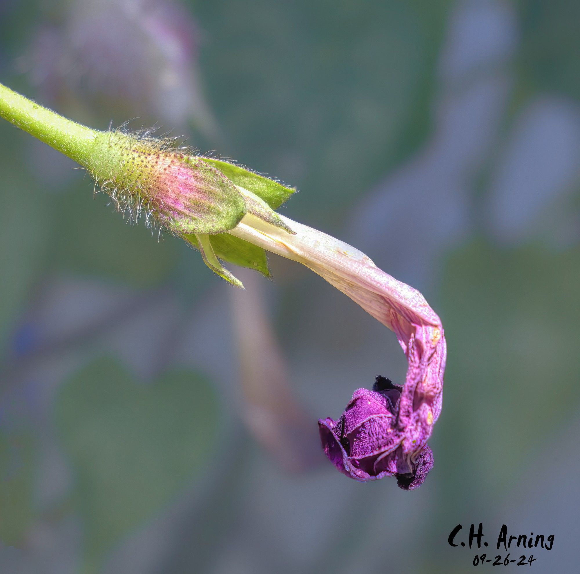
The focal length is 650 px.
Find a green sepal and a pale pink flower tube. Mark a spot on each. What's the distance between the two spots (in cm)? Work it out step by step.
Green sepal: pixel (254, 182), depth ≈ 6.7 cm
Pale pink flower tube: pixel (413, 334), depth ≈ 6.6 cm
Offset across the image ≈ 2.2 cm
Depth offset = 6.7 - 6.6 = 0.1 cm
Distance = √(offset across the image² + depth offset²) = √(2.2² + 0.1²) = 2.2 cm
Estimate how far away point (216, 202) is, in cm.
6.3
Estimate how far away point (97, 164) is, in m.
0.065
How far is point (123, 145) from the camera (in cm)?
6.5
